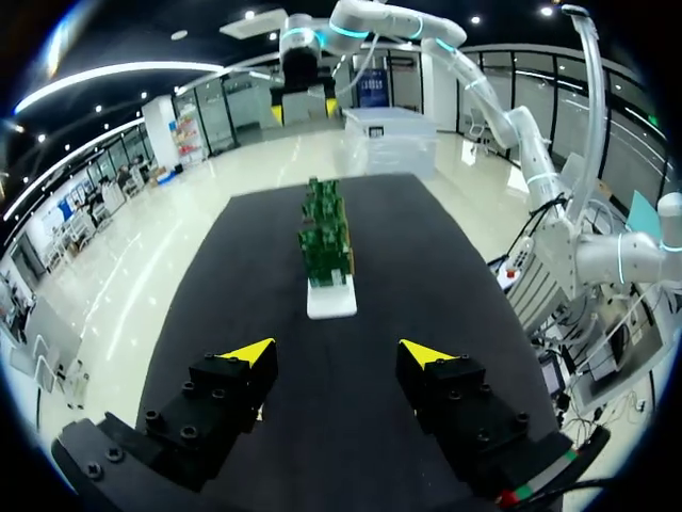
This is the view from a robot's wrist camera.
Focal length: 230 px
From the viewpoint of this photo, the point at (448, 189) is two hundred thirty-nine centimetres away.
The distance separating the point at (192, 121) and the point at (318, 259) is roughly six hundred twenty-six centimetres.
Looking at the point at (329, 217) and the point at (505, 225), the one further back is the point at (505, 225).
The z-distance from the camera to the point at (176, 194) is three hundred twenty-one centimetres.
